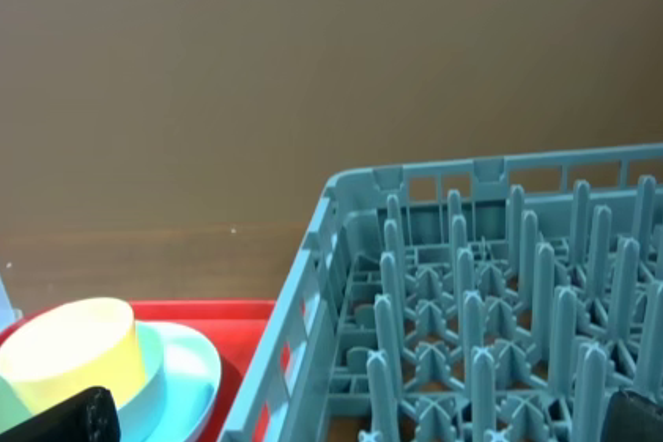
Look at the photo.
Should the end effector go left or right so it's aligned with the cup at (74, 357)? For the cup at (74, 357), it's left.
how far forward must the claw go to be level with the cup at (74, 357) Estimated 0.155 m.
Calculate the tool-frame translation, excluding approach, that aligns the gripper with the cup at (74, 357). It's 0.161 m left and 0.114 m down.
